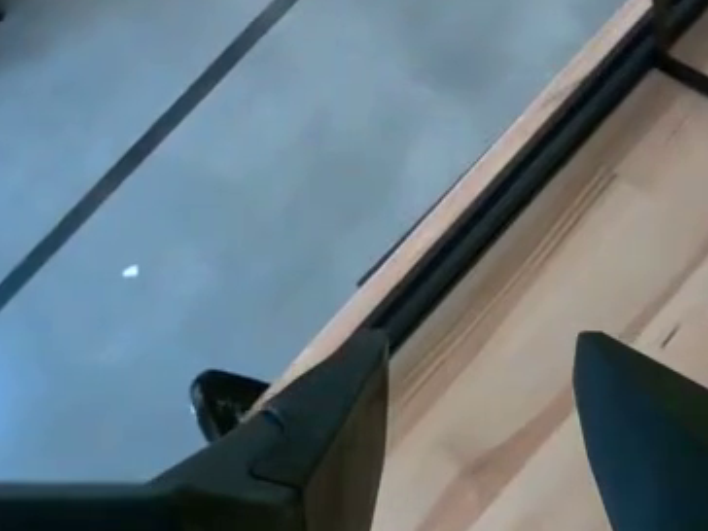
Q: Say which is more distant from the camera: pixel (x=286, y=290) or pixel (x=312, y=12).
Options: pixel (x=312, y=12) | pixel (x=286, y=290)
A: pixel (x=312, y=12)
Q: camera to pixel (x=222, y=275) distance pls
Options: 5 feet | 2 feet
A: 5 feet
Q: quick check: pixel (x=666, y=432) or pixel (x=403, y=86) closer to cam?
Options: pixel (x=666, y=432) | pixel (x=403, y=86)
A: pixel (x=666, y=432)
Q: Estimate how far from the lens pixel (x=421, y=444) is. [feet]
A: 1 foot
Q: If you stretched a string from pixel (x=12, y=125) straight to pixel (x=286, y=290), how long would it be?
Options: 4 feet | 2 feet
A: 4 feet
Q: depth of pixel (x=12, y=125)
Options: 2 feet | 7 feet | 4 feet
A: 7 feet
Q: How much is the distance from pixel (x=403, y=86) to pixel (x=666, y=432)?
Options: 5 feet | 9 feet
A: 5 feet
